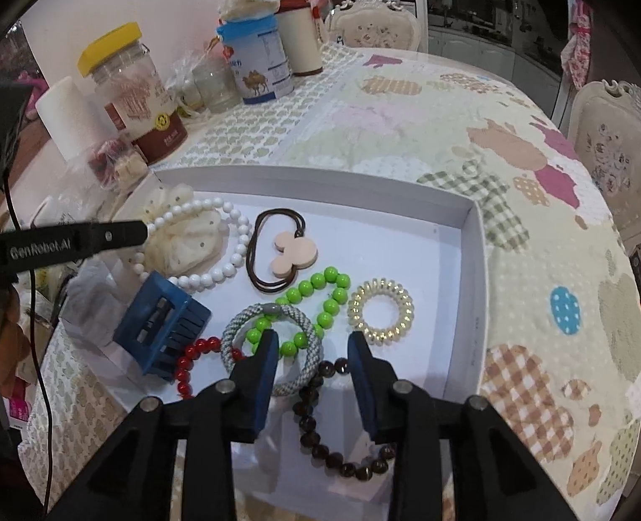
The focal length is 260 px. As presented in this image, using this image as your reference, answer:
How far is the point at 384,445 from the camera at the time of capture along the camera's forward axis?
109 millimetres

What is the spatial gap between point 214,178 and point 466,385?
0.27 metres

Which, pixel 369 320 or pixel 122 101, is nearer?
pixel 369 320

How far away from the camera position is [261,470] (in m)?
0.11

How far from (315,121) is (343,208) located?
0.18 meters

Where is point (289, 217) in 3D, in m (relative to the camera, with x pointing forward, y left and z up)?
(0.210, 0.026, 0.035)

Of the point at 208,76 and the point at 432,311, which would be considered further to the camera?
the point at 208,76

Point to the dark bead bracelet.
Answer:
(317,439)

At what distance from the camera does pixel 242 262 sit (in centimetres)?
19.1

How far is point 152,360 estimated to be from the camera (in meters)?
0.12

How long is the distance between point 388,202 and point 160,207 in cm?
20.8

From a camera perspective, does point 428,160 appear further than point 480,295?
Yes

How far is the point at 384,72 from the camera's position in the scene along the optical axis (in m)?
0.42

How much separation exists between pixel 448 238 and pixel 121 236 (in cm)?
23.2

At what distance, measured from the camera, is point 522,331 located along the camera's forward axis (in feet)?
0.43

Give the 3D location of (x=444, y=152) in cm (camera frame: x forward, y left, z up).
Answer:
(24.2, -13.7, 12.0)

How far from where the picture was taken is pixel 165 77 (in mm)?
367

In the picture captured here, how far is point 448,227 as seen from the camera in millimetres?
185
